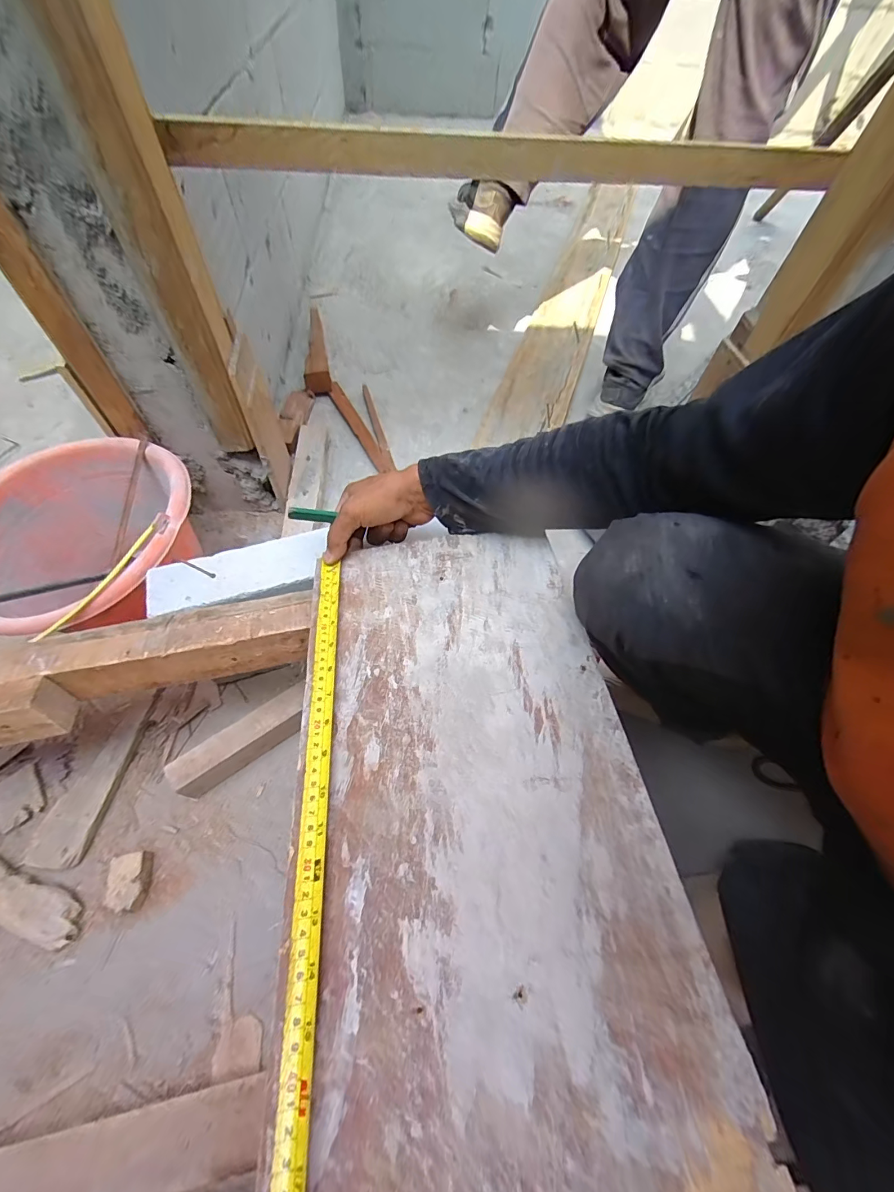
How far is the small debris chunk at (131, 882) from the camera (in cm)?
50.4
